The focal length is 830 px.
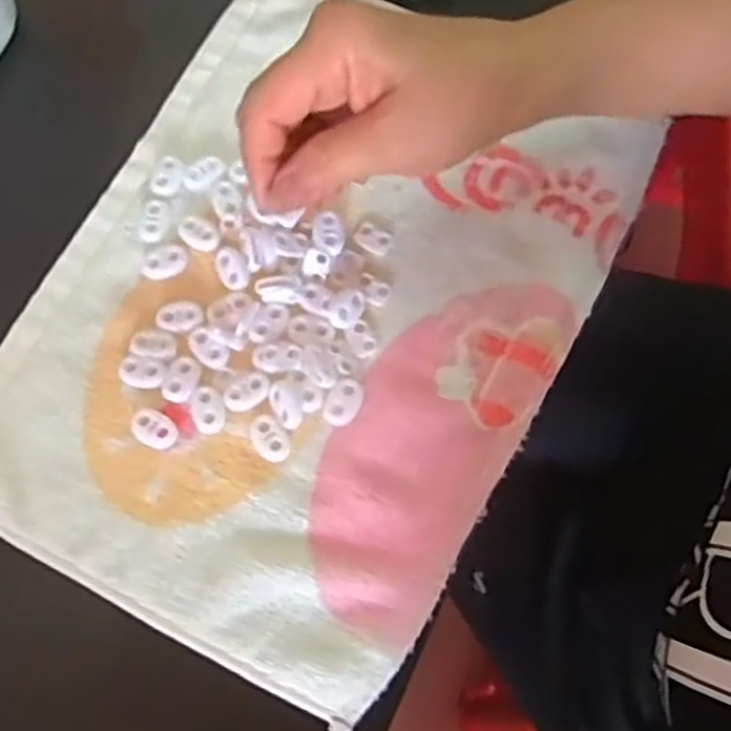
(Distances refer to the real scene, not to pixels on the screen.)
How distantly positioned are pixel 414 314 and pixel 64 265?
17.3 cm

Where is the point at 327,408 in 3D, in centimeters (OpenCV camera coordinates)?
(-1.7, 1.9, 37.5)

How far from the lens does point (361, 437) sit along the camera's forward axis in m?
0.373

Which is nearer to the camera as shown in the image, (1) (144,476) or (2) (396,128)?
(2) (396,128)

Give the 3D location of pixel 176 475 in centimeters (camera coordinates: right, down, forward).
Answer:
(-8.5, 4.9, 36.8)

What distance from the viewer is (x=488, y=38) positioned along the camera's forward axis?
316mm

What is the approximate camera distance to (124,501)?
14.36 inches

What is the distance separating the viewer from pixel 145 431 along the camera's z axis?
37.2 cm

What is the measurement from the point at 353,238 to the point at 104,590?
200 millimetres

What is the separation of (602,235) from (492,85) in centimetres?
12.0

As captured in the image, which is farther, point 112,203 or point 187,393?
point 112,203

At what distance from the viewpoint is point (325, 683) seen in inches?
13.18

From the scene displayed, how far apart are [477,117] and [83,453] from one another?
224 mm

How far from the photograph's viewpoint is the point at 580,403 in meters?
0.537

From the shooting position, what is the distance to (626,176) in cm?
42.5

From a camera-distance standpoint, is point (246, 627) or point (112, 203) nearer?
point (246, 627)

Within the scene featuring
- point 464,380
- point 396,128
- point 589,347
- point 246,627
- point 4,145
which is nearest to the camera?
point 396,128

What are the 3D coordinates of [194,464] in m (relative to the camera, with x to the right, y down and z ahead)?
(-0.077, 0.045, 0.369)

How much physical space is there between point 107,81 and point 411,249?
21.8 centimetres

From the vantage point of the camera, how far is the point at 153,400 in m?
0.378

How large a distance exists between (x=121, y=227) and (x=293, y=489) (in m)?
0.161

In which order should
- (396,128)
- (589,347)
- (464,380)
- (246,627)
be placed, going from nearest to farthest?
1. (396,128)
2. (246,627)
3. (464,380)
4. (589,347)

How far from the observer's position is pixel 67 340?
0.393 meters
